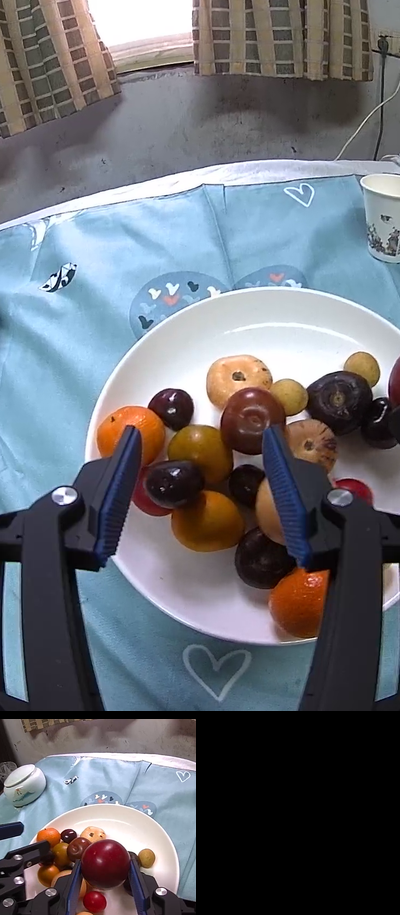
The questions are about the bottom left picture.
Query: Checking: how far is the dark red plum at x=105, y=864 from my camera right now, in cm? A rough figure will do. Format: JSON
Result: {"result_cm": 10}
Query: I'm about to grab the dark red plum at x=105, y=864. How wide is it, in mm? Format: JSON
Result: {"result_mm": 35}
